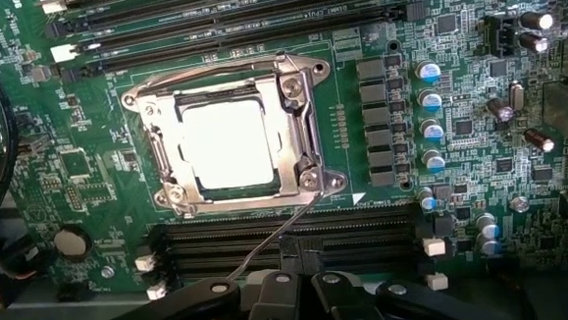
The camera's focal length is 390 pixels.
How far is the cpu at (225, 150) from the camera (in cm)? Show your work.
Physical size ≈ 4.3 cm
Endpoints: (218, 103), (232, 188)
Apparent size = √((232 − 218)² + (188 − 103)²) = 86 px
Distance = focal length × physical size ÷ apparent size = 390 × 4.3 ÷ 86 = 19.5 cm
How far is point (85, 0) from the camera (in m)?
0.164
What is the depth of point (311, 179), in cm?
18.5
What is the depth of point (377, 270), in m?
0.202
